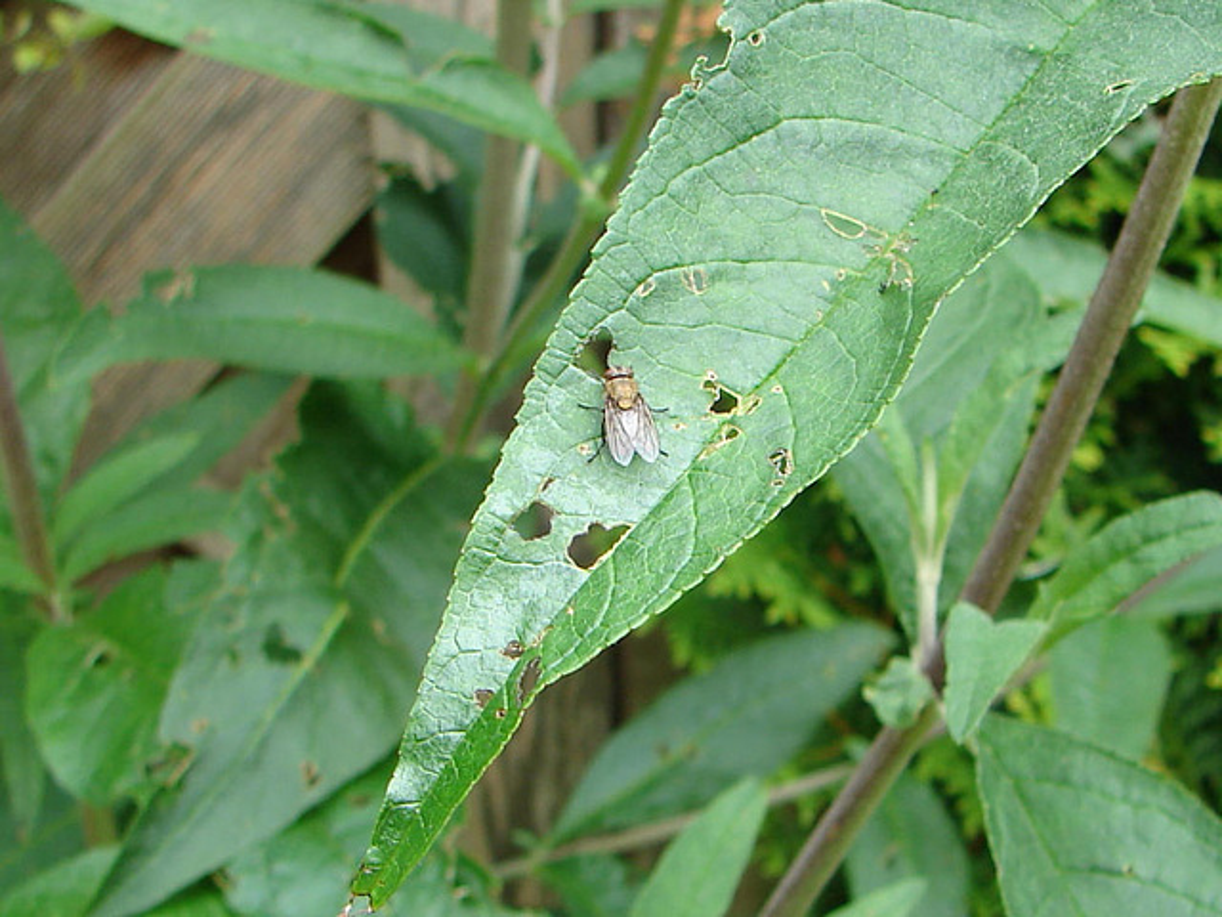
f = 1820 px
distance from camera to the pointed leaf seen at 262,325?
23 cm
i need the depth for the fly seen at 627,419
14 cm
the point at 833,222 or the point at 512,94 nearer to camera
the point at 833,222
